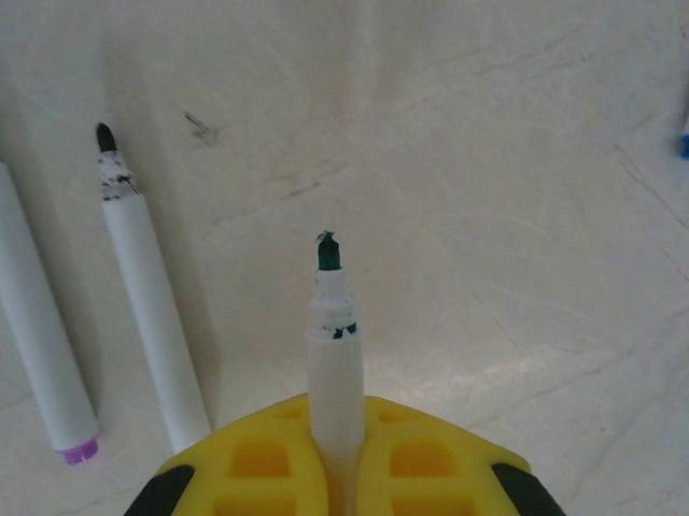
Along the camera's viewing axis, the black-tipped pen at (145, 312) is 3.9 inches out.
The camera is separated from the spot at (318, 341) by 2.5 inches.
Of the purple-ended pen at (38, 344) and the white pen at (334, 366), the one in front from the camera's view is the white pen.
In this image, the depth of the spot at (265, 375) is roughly 4.4 inches.
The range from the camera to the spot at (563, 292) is 4.5 inches.
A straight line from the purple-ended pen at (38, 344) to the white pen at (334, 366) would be 3.0 inches long.
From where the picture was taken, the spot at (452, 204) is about 4.2 inches away.
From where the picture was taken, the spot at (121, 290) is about 4.1 inches away.
